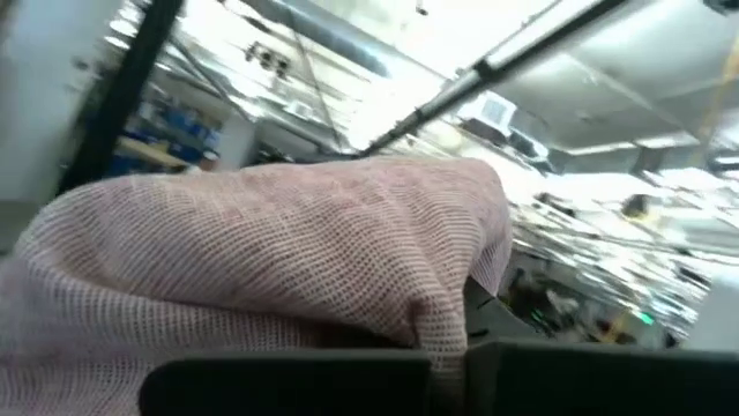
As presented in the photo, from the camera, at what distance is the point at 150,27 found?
1.647 feet

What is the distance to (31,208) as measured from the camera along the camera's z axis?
3757 mm

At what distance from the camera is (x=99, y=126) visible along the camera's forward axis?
51.5 centimetres

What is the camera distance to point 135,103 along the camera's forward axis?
1.705 ft

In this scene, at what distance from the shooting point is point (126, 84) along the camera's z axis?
514 millimetres

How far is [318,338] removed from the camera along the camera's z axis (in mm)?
77

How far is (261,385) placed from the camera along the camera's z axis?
3.4cm
